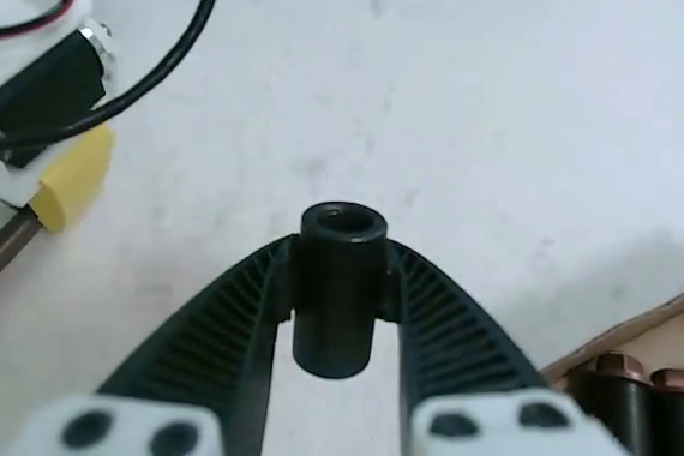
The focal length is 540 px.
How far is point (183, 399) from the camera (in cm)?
8.0
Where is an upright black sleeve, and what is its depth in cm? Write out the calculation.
Pixel: (342, 294)
Edge pixels: (339, 202), (339, 378)
Apparent size = 378 − 202 = 176 px
True size ≈ 4.2 cm
Depth = focal length × true size / apparent size = 540 × 4.2 / 176 = 12.9 cm
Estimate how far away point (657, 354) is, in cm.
21.7
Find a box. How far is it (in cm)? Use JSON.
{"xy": [641, 341], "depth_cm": 22.0}
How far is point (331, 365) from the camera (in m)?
0.128
